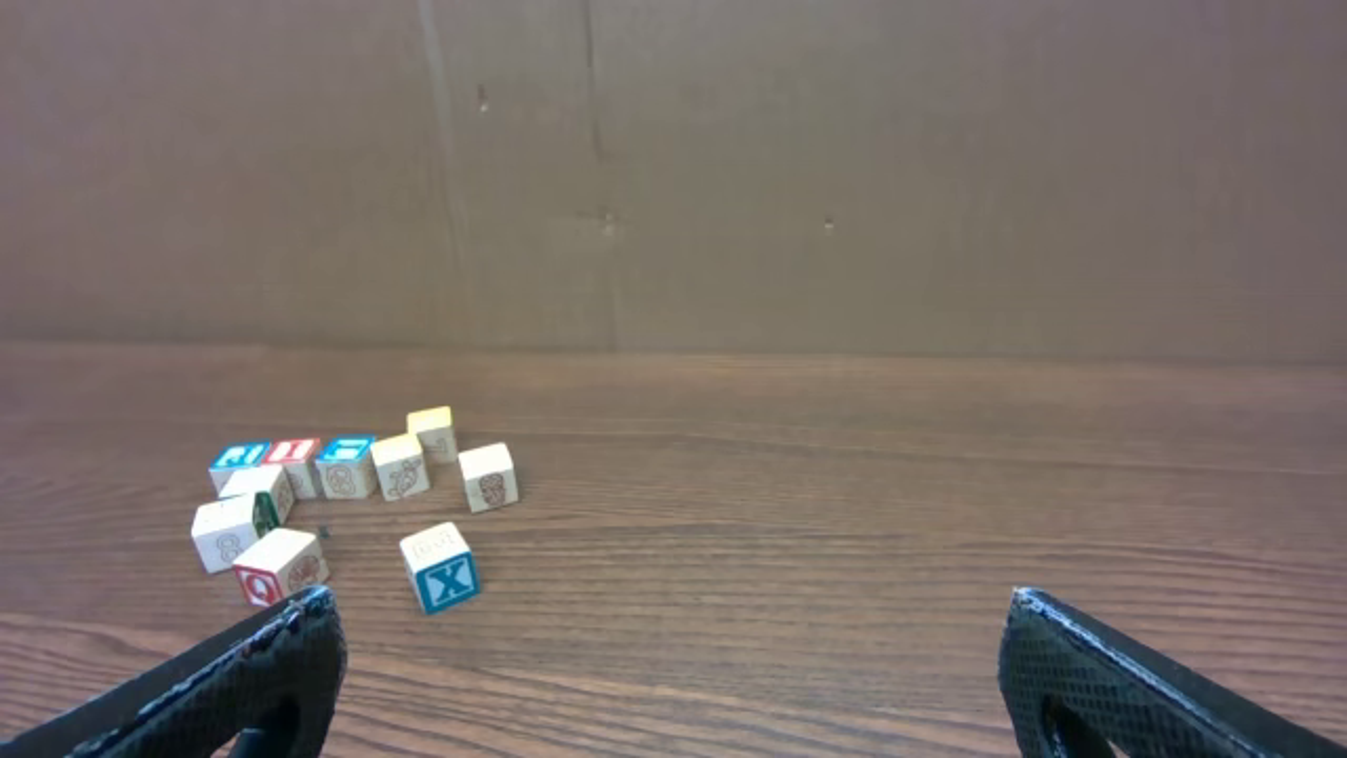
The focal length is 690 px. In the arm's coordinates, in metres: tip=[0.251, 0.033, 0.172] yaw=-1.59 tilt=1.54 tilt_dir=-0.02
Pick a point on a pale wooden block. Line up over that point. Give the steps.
Pale wooden block: pixel (489, 466)
Where the gripper would land: below the image
Offset right in the image ≈ -0.123 m
Offset up in the image ≈ 0.290 m
Image right, in the arm's axes = (cos(yaw), sin(yaw)) = (cos(-1.59), sin(-1.59)) = (-0.019, -1.000)
Image up, in the arm's axes = (-sin(yaw), cos(yaw)) = (1.000, -0.019)
Move = offset right × image right + offset up × image up = -0.123 × (-0.019, -1.000) + 0.290 × (1.000, -0.019) = (0.292, 0.117) m
Target = tip + move = (0.251, 0.033) + (0.292, 0.117) = (0.543, 0.150) m
Distance to move = √(0.292² + 0.117²) = 0.315 m
Lined up before the move (within 0.02 m)? 0.315 ≥ 0.02, so no
